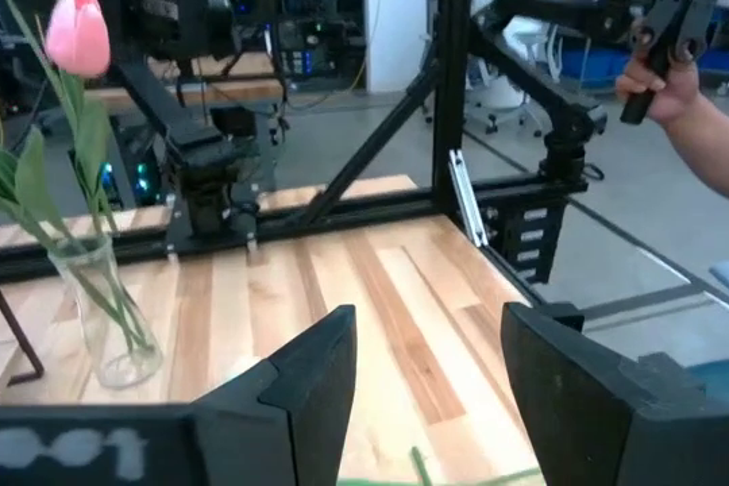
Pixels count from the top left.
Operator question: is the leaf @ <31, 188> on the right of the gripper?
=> nope
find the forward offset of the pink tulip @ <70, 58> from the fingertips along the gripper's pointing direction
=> 19 centimeters
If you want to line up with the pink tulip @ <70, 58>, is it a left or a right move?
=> left
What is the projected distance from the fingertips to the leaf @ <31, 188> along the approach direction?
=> 19 centimeters
